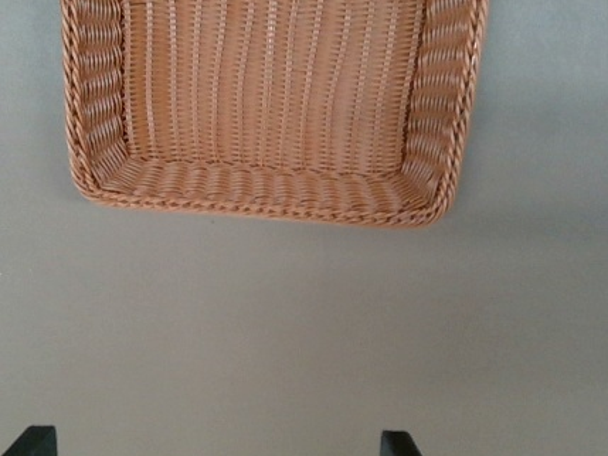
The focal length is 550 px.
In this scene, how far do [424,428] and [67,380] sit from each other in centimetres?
41.8

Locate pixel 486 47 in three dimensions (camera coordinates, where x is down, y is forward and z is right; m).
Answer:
(-0.167, 0.532, 0.168)

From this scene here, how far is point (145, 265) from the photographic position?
56.7 centimetres

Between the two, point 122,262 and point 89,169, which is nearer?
point 89,169

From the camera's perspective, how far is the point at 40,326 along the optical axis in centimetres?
57.8

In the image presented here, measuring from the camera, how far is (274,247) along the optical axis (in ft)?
1.876

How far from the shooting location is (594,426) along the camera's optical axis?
2.167ft

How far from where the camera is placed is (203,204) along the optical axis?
0.494 meters

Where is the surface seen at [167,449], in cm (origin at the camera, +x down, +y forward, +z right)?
(26.5, 63.3, -16.3)

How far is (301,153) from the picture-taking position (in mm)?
544

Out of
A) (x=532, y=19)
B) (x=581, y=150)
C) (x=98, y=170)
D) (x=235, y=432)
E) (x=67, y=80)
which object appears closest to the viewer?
(x=67, y=80)

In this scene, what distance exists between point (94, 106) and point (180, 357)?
285 millimetres

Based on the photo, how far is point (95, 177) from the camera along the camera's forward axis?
0.484m

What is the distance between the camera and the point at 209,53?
1.672 ft

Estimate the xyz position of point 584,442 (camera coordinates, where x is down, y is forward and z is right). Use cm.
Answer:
(25.5, 66.6, 33.0)

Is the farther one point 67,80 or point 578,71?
point 578,71

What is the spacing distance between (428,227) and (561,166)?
0.463 feet

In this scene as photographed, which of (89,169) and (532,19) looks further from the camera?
(532,19)

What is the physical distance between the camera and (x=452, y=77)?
0.487 metres

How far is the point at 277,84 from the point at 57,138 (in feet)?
0.726

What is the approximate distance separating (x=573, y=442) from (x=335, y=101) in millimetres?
491

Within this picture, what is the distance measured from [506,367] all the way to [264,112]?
390 millimetres

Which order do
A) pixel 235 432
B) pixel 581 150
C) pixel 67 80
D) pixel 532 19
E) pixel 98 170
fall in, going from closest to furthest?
pixel 67 80 < pixel 98 170 < pixel 532 19 < pixel 581 150 < pixel 235 432
